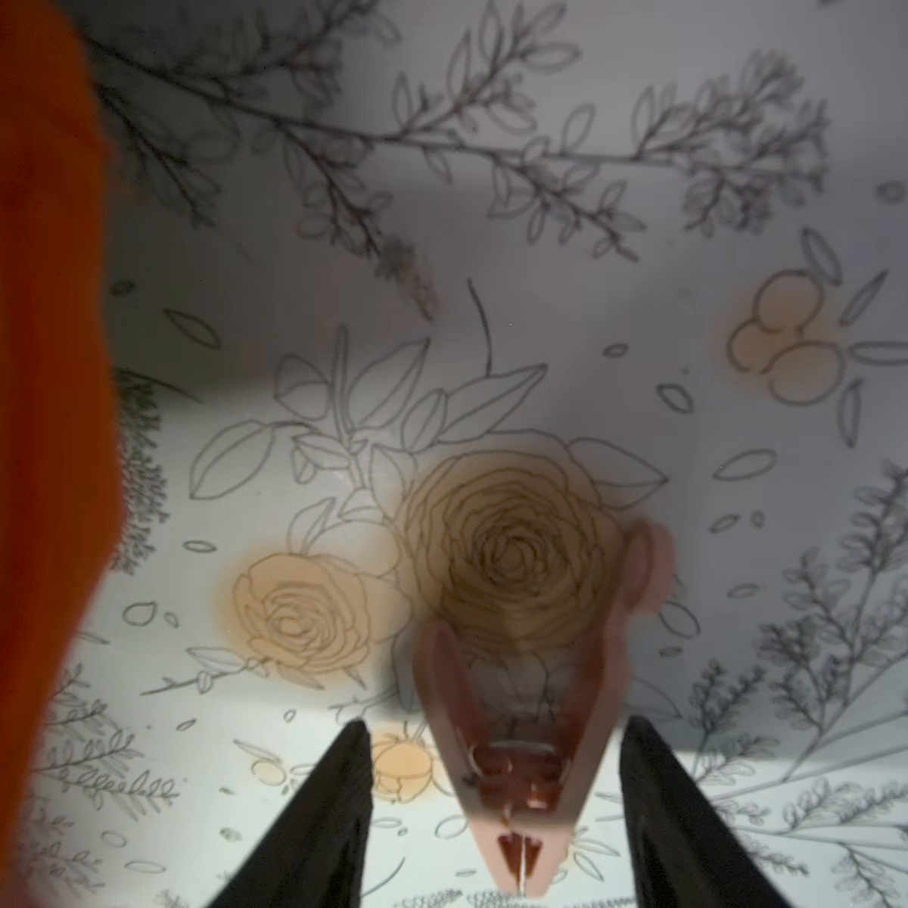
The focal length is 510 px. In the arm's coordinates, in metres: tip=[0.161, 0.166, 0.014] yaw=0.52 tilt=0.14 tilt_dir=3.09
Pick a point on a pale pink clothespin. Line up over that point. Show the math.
Pale pink clothespin: pixel (521, 783)
Spot straight below the gripper: (497, 723)
Offset right in the picture ≈ 0.006 m
Offset up in the picture ≈ -0.010 m
Picture right, in the arm's axes = (cos(yaw), sin(yaw)) = (cos(0.52), sin(0.52)) = (0.868, 0.497)
Picture up, in the arm's axes = (-sin(yaw), cos(yaw)) = (-0.497, 0.868)
Move = offset right * picture right + offset up * picture up = 0.006 * (0.868, 0.497) + (-0.010) * (-0.497, 0.868) = (0.010, -0.006) m
New position = tip + move = (0.161, 0.166) + (0.010, -0.006) = (0.171, 0.160) m
Length of the move = sqrt(0.010^2 + (-0.006)^2) = 0.012 m
Already lined up (within 0.02 m)? 0.012 < 0.02, so yes
